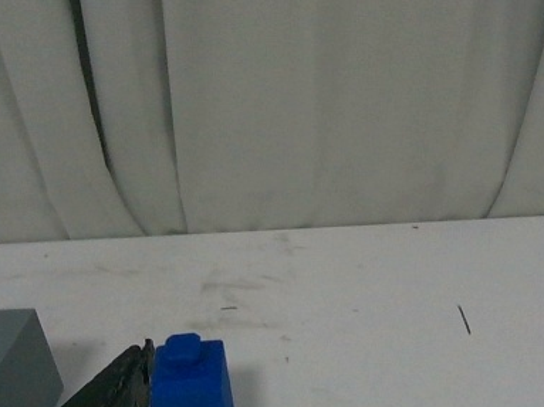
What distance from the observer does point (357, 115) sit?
1.765 feet

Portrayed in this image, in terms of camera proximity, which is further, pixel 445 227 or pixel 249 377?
pixel 445 227

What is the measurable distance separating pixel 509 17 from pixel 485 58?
40mm

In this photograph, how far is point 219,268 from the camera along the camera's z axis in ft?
1.890

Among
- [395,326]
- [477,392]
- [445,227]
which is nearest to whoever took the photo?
[477,392]

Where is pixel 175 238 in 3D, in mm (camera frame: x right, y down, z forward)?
(-105, 40, 631)

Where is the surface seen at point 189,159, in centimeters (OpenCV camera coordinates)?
(-8.0, -4.3, 56.6)

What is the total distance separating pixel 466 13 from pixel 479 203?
0.713 feet

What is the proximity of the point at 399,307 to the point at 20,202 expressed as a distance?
402 mm

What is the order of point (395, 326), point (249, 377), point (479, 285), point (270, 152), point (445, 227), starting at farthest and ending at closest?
point (445, 227) → point (270, 152) → point (479, 285) → point (395, 326) → point (249, 377)

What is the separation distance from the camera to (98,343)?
19.35 inches

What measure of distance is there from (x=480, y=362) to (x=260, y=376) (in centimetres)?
17.6

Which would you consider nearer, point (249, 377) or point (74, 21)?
point (249, 377)

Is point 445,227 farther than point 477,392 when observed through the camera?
Yes

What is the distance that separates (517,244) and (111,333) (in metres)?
0.412

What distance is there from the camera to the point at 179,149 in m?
0.558

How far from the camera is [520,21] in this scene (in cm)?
48.8

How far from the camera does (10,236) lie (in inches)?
25.14

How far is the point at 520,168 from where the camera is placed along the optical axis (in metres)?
0.570

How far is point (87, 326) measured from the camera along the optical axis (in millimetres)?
511

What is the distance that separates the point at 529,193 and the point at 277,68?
307 millimetres

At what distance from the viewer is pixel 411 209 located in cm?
61.2

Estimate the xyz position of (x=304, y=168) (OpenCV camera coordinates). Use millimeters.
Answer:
(34, -36, 576)
